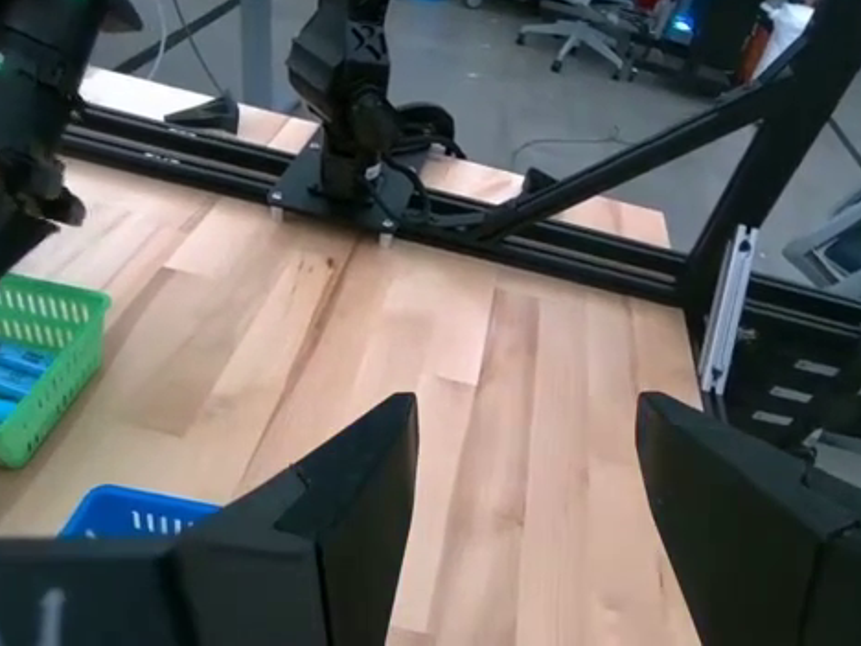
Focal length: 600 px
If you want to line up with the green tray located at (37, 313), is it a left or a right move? left
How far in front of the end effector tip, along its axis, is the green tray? 10.8 in
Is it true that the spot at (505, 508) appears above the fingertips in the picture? no
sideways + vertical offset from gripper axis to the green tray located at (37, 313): left: 12.0 in / down: 2.9 in
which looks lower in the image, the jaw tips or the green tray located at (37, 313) the jaw tips
